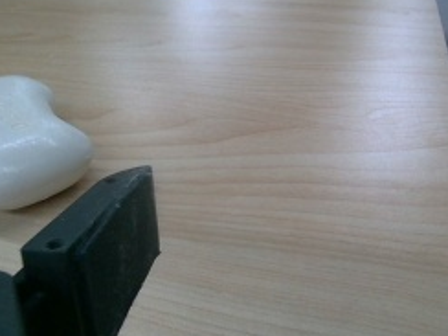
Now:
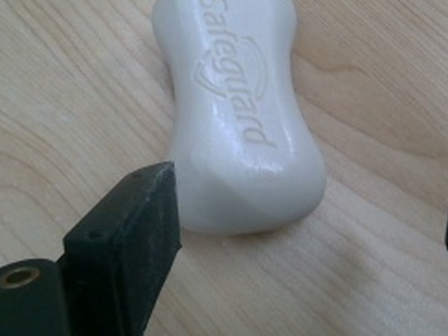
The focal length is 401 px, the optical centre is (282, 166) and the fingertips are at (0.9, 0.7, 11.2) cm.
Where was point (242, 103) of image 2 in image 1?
[8, 118]
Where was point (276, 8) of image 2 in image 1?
[27, 82]
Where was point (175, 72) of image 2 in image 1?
out of view
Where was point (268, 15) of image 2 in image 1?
[22, 85]
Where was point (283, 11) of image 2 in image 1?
[34, 85]
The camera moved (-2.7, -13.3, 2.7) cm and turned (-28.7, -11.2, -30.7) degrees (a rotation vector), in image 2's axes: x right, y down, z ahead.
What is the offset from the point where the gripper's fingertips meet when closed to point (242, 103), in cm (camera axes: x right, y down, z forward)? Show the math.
In image 1: (8, 118)
Lens distortion: small
Corrected for the turn = (8, 118) rotated by (28.7, 11.2, 30.7) degrees = (177, -245)
Disparity in y = -245 − 103 = -348 px
Pixels from centre = -245 − 166 = -411 px
Depth = (focal length × move down − pixels from centre × move ahead) / disparity = (401 × (-13.3) − (-411) × 2.7) / (-348) = (-5333.3 − (-1109.7)) / (-348) = -4223.6 / (-348) = 12.1 cm
Right of the camera = (x − centre x) × depth / focal length = (242 − 282) × 12.1 / 401 = -1.2 cm
Down from the camera = (y − centre y) × depth / focal length = (103 − 166) × 12.1 / 401 = -1.9 cm
From the fingertips = (right, down, depth) − fingertips = (-1.2, -1.9, 12.1) − (0.9, 0.7, 11.2) = (-2.1, -2.6, 0.9) cm
Between the fingers? no
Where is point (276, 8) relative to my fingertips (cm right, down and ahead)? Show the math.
In image 1: (27, 82)
Lens distortion: small
Corrected for the turn = (27, 82) rotated by (28.7, 11.2, 30.7) degrees = (211, -291)
Disparity in y = -291 − 8 = -299 px
Pixels from centre = -291 − 166 = -457 px
Depth = (focal length × move down − pixels from centre × move ahead) / disparity = (401 × (-13.3) − (-457) × 2.7) / (-299) = (-5333.3 − (-1233.9)) / (-299) = -4099.4 / (-299) = 13.7 cm
Right of the camera = (x − centre x) × depth / focal length = (276 − 282) × 13.7 / 401 = -0.2 cm
Down from the camera = (y − centre y) × depth / focal length = (8 − 166) × 13.7 / 401 = -5.4 cm
From the fingertips = (right, down, depth) − fingertips = (-0.2, -5.4, 13.7) − (0.9, 0.7, 11.2) = (-1.1, -6.1, 2.5) cm
Between the fingers? no
